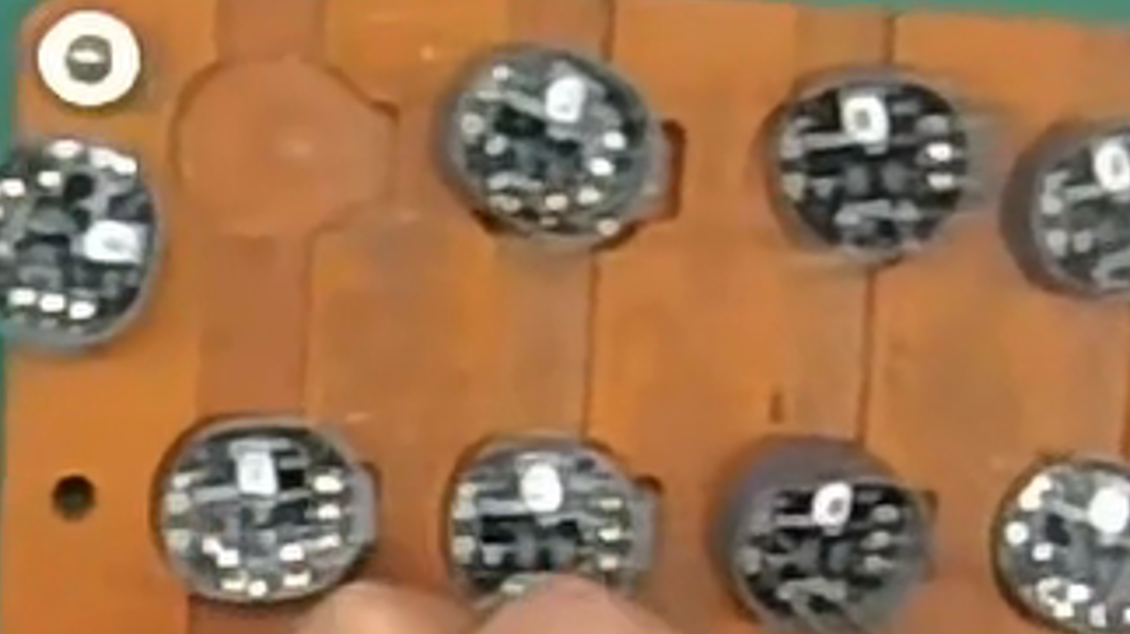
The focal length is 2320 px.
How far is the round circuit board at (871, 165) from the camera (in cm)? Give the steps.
Opposite edges: (766, 165), (977, 165)
Physical size ≈ 3.0 cm
Size in the image = 977 − 766 = 211 px
Depth = focal length × physical size ÷ size in the image = 2320 × 3.0 ÷ 211 = 33.0 cm
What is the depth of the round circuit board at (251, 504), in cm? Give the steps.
Opposite edges: (153, 515), (377, 515)
Physical size ≈ 3.1 cm
Size in the image = 377 − 153 = 224 px
Depth = focal length × physical size ÷ size in the image = 2320 × 3.1 ÷ 224 = 32.1 cm
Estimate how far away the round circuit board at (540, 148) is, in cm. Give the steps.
Opposite edges: (437, 154), (672, 154)
Physical size ≈ 3.2 cm
Size in the image = 672 − 437 = 235 px
Depth = focal length × physical size ÷ size in the image = 2320 × 3.2 ÷ 235 = 31.6 cm
